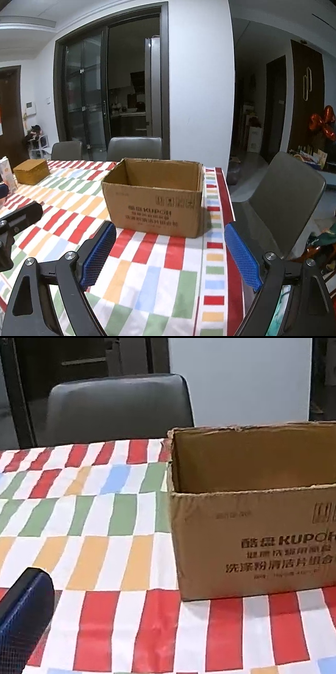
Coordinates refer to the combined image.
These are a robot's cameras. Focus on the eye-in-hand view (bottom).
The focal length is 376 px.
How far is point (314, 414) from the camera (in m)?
2.23
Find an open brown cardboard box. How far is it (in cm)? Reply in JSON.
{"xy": [277, 520], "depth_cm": 35.2}
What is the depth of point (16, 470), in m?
0.71
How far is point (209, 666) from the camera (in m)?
0.33
